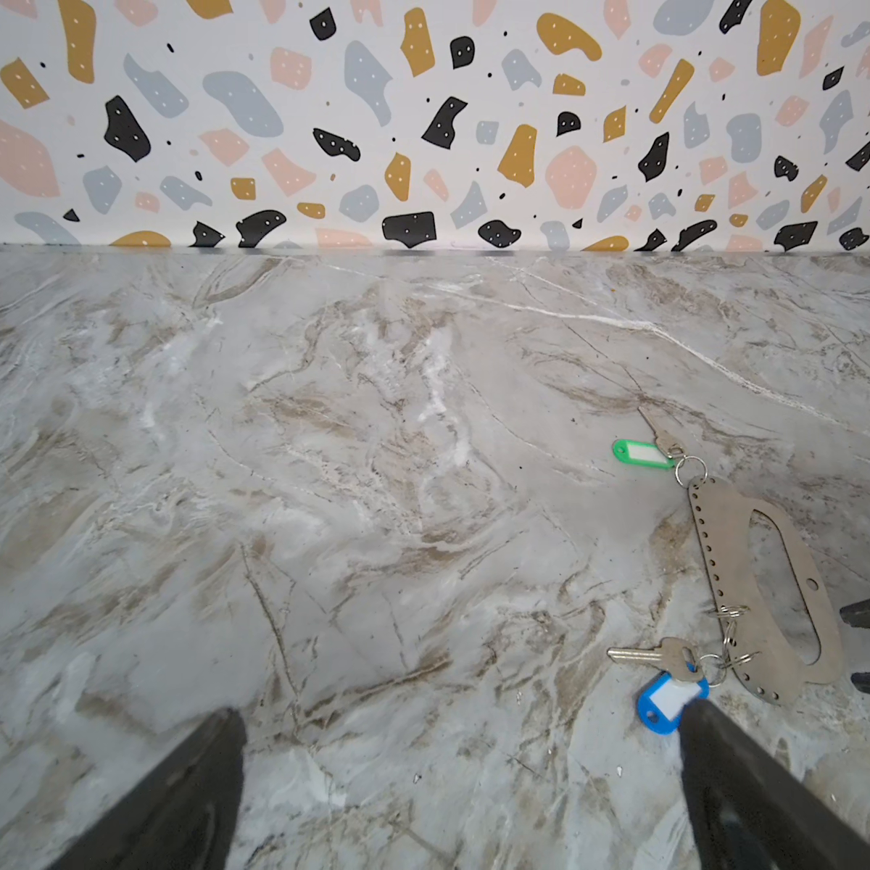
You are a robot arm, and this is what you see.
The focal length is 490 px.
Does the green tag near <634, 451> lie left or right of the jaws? right
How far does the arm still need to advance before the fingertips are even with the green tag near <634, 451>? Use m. 0.274m
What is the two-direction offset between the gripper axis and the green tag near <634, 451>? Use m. right 0.140m, down 0.076m
